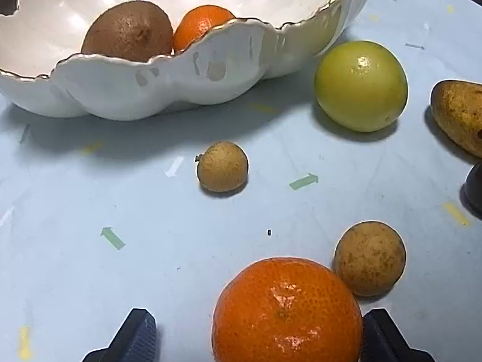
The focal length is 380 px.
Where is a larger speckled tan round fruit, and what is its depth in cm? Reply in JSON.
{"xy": [370, 258], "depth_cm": 12.0}
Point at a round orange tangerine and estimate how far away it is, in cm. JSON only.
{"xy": [288, 333], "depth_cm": 9.2}
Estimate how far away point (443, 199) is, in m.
0.158
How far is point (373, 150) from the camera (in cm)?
18.0
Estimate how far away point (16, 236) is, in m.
0.157
